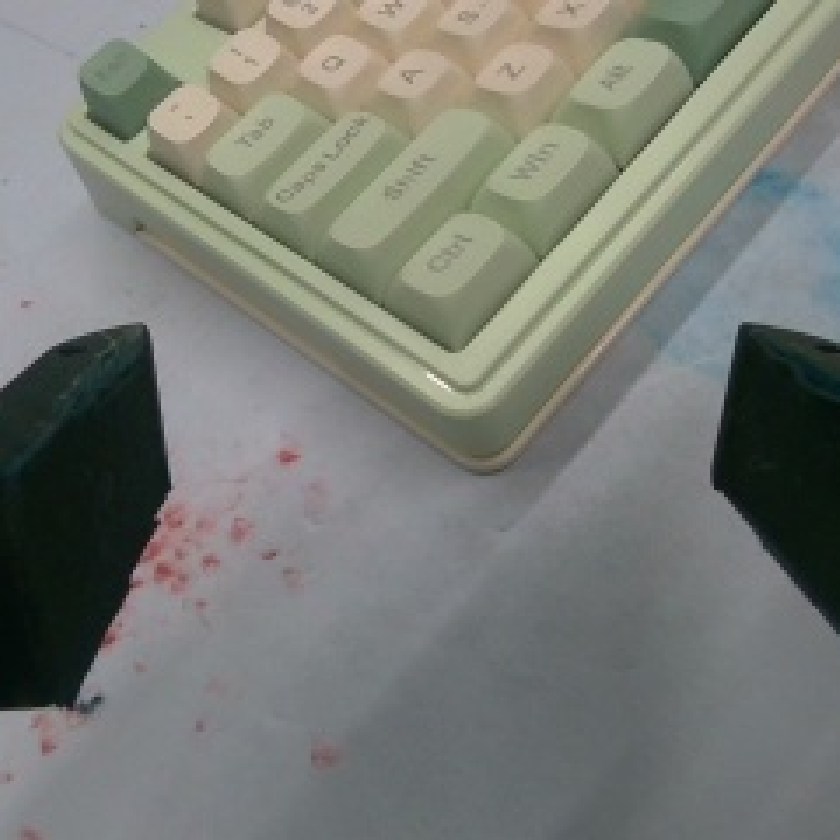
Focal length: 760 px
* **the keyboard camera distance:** 5.5 in.
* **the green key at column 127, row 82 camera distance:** 6.8 in.
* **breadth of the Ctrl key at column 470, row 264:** 0.9 in.
